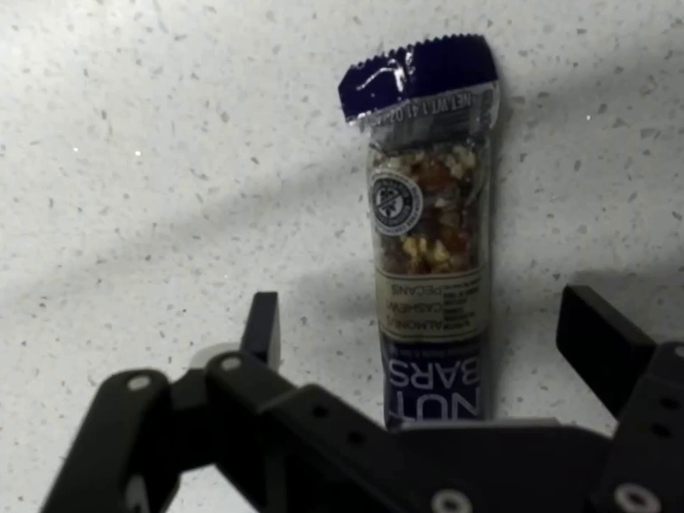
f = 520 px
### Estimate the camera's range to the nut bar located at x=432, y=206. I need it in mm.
approx. 154 millimeters

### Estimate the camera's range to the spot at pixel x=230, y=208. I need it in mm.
approx. 177 millimeters

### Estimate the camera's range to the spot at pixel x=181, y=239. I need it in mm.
approx. 183 millimeters

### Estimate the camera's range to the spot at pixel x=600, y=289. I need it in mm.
approx. 175 millimeters

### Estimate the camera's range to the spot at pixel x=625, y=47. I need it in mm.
approx. 151 millimeters

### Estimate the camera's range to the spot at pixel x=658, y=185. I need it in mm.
approx. 163 millimeters

